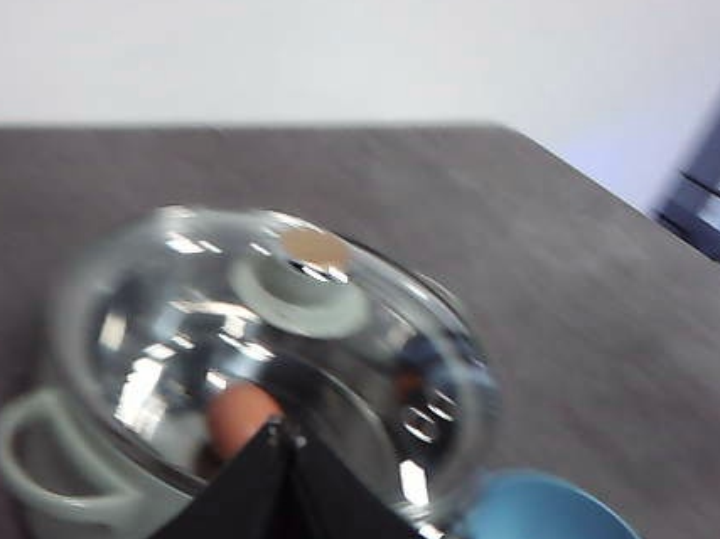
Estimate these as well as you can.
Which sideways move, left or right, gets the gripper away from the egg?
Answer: right
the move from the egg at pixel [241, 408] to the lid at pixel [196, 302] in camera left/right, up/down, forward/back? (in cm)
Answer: left: 2.7 centimeters, up: 6.1 centimeters, forward: 1.2 centimeters
